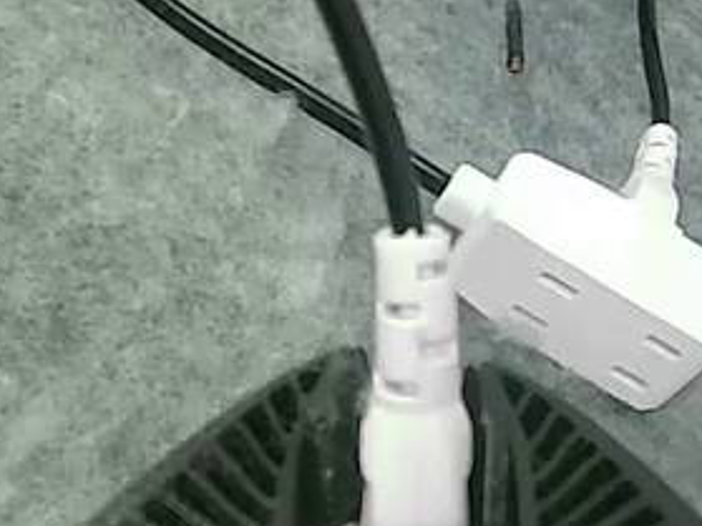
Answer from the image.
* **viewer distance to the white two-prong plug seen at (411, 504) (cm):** 12.0
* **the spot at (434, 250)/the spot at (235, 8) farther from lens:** spot at (235, 8)
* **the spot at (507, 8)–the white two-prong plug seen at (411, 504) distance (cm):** 16.2
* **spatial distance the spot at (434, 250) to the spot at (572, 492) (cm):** 3.1
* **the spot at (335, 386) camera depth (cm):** 12.3
